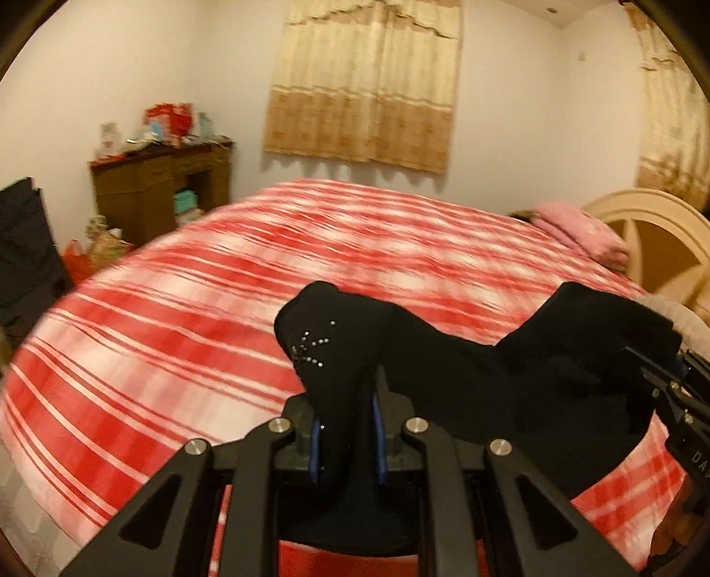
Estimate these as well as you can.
Q1. Please verify whether the lens is less than 320 centimetres from pixel [415, 145]. Reply YES or NO.
A1. YES

Q2. Say which is more distant from the camera: pixel [215, 106] or pixel [131, 380].
A2. pixel [215, 106]

Q3. In terms of distance to the camera, which is greater: pixel [220, 369] or pixel [263, 113]?
A3. pixel [263, 113]

